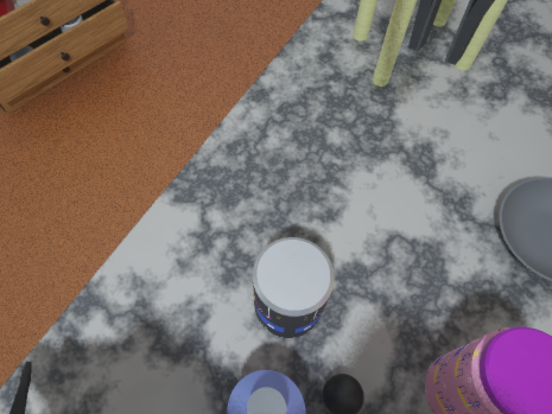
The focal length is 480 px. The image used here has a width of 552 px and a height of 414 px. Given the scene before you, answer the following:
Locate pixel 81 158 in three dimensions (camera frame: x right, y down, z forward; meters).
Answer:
(-0.674, -0.168, 1.623)

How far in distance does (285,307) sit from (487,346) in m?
0.160

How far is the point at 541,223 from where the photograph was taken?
22.91 inches

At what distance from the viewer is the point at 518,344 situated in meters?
0.378

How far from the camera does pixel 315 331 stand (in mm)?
524

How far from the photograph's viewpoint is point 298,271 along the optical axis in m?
0.438

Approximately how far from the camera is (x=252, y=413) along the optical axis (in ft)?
1.203

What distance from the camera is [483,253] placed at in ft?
1.865

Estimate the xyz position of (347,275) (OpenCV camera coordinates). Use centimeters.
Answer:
(8.0, 7.8, 55.2)

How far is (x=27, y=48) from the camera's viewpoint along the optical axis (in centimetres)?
154.8

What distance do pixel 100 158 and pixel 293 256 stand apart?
135.2 cm

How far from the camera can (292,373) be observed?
0.505 metres
